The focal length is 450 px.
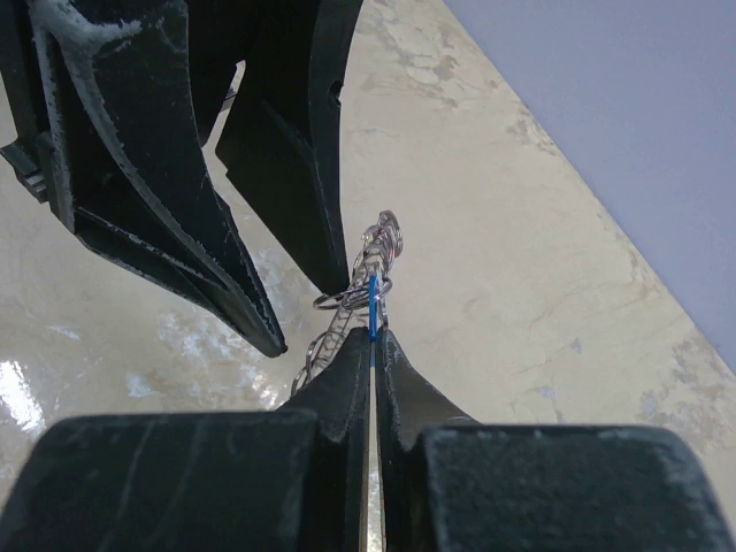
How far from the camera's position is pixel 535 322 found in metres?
0.496

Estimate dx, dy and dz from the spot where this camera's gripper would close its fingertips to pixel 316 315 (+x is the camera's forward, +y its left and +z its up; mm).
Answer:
(271, 54, -12)

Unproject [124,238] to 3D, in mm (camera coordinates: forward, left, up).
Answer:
(150, 84, 15)

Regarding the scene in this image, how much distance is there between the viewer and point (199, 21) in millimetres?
106

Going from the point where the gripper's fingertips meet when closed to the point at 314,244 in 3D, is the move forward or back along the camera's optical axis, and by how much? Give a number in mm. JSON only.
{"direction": "forward", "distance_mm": 20}

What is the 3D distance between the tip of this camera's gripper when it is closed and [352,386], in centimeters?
5.6

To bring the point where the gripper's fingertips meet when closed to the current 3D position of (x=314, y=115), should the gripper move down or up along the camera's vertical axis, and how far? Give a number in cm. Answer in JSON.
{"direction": "up", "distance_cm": 6.8}

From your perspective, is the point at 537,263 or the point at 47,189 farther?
the point at 537,263

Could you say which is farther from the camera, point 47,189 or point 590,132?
point 590,132

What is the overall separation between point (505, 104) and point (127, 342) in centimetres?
52.1

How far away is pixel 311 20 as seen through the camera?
11.3cm

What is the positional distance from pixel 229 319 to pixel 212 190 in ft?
0.189

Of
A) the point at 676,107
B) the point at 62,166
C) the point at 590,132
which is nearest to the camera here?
the point at 62,166

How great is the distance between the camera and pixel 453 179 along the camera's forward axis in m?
0.525

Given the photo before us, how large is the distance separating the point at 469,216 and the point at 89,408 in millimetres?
406

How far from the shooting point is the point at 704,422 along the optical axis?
52.7 centimetres

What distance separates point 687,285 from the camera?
1.843 ft

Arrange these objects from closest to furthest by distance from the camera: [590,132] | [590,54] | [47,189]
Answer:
[47,189] → [590,54] → [590,132]

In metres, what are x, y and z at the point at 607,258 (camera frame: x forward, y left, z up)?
(0.563, -0.288, 0.031)

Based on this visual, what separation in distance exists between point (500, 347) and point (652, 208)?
273 mm

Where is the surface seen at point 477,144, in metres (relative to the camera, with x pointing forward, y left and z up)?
(0.555, -0.124, 0.170)

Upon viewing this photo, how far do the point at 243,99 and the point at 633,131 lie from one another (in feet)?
1.712

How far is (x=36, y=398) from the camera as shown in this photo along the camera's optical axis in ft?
1.089

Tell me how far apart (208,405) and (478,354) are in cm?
26.0

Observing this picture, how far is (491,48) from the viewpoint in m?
0.607

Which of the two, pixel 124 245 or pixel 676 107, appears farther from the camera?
pixel 676 107

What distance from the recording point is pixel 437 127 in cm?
54.3
